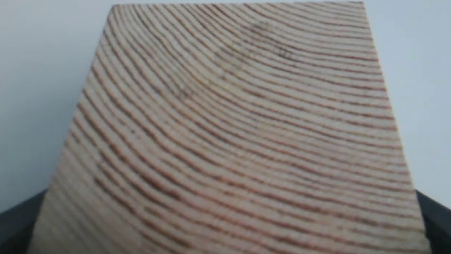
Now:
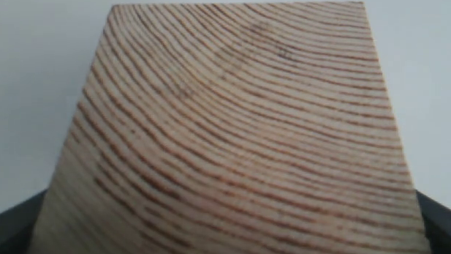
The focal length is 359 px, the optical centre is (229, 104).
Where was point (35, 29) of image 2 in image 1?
out of view
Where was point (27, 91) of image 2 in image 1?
out of view
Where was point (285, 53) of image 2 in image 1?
moved
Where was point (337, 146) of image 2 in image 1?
moved
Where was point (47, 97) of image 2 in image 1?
out of view
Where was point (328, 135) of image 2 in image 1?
moved
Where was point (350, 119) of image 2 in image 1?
moved
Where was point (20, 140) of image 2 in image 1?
out of view
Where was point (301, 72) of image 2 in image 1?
moved
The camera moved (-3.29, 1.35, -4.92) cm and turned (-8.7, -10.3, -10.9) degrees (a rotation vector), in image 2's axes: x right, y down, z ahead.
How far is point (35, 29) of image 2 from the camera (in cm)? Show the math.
In image 1: out of view, so can't triangulate
Depth by eye ≈ 27.6 cm
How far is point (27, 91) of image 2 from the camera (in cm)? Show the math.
In image 1: out of view, so can't triangulate
Depth by eye ≈ 26.0 cm
